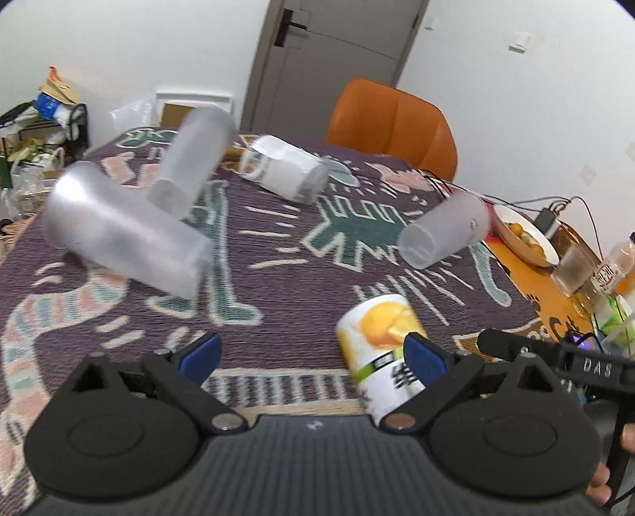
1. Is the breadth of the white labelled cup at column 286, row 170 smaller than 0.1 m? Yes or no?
Yes.
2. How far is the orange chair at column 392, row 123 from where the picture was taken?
Around 82.5 cm.
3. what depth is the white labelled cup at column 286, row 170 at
Its depth is about 34.0 cm.
